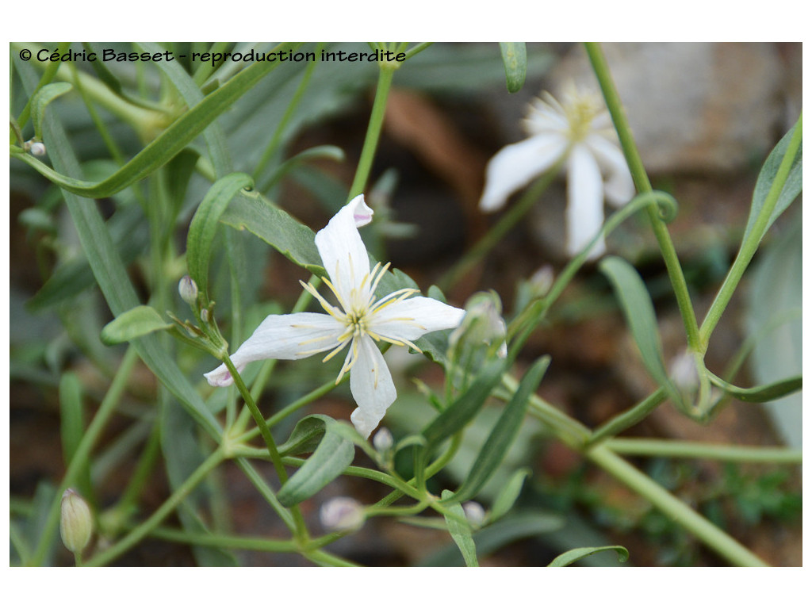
Prompt: If I'm looking through this camera, how far away is the white petal near 281,342? Answer in a sentence.
Response: The z-distance from the camera to the white petal near 281,342 is 16.7 cm.

Prompt: The green leaf near 115,270 and the white clematis flower near 349,322: distance? Answer in a sentence.
Response: Measured point to point, the green leaf near 115,270 and the white clematis flower near 349,322 are 4.5 cm apart.

Prompt: Tell me the distance between the vine stem near 645,189 and the white petal near 281,342. Answer in a sentence.
Response: Between the vine stem near 645,189 and the white petal near 281,342, the distance is 6.7 cm.

